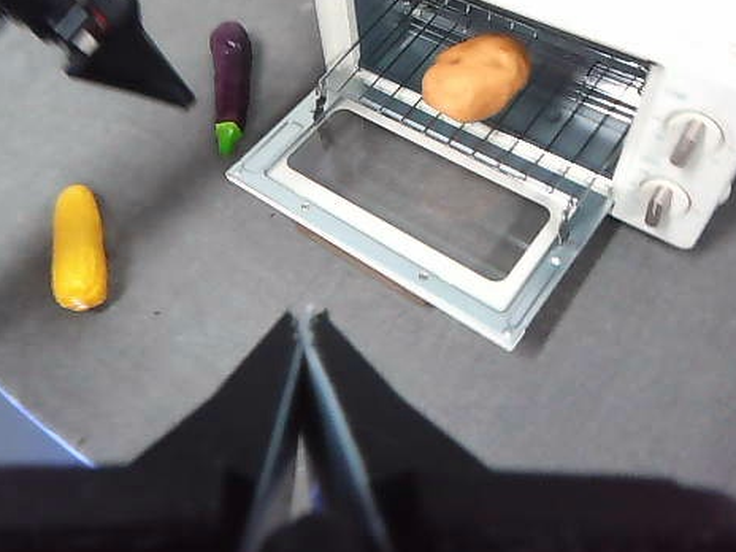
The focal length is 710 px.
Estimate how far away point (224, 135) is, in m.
0.71
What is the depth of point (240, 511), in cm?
6.6
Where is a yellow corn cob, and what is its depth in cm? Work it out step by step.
Location: (76, 276)
Endpoints: (53, 247), (103, 247)
Span in the image = 103 - 53 = 50 px
Physical span ≈ 4.3 cm
Depth = focal length × physical span / span in the image = 710 × 4.3 / 50 = 61.1 cm
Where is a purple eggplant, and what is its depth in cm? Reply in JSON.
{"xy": [230, 43], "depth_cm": 75.4}
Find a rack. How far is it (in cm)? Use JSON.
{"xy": [555, 138], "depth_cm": 59.0}
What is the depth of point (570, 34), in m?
0.50
